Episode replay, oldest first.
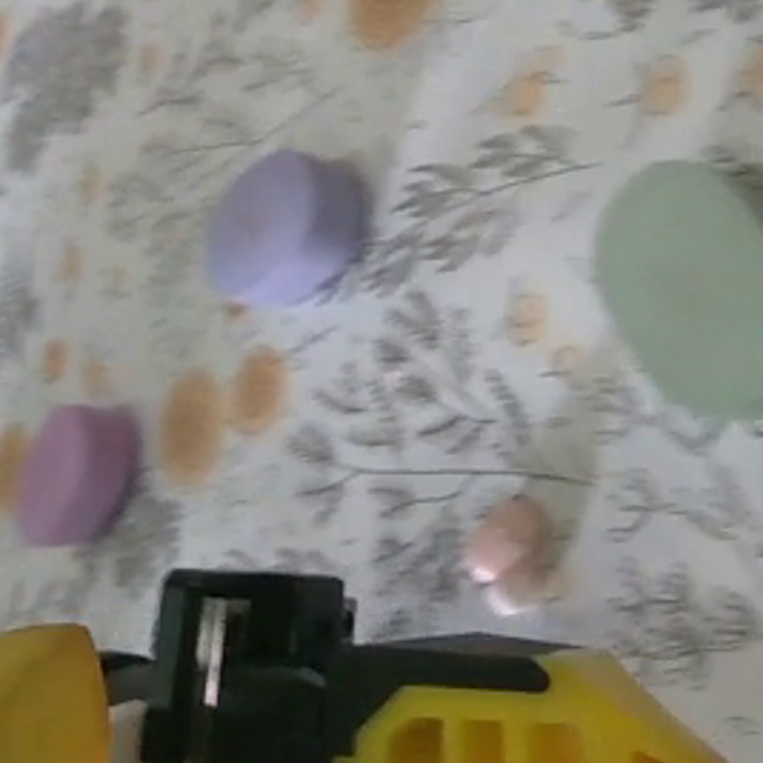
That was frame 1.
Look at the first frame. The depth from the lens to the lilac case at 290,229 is 33.4 cm.
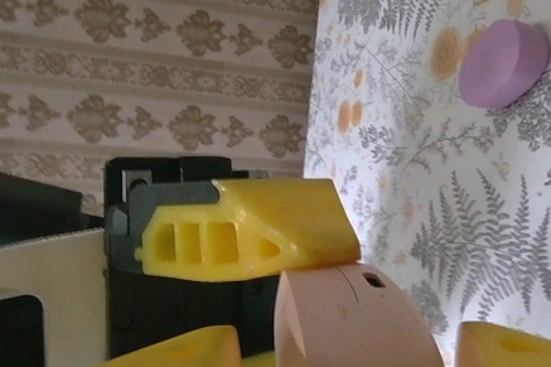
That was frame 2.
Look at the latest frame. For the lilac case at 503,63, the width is 6.1 cm.
